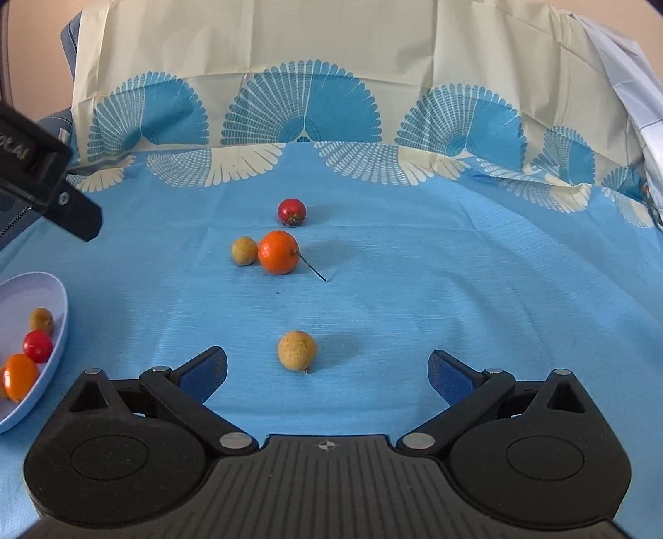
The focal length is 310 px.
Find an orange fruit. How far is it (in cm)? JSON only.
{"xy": [279, 252], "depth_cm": 25.7}
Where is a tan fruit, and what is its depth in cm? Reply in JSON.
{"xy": [245, 250], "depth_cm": 27.3}
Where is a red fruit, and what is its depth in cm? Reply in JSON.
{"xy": [291, 212], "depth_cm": 31.8}
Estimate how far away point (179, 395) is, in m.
0.072
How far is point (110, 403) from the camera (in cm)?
6.2
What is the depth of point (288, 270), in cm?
26.7
